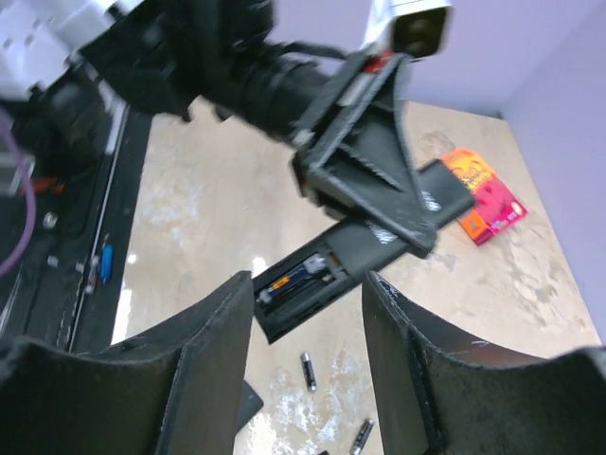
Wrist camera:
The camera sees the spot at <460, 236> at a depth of 0.603 m.
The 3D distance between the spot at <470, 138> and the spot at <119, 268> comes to 0.660 m.
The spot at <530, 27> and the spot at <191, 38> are 0.674 m apart.
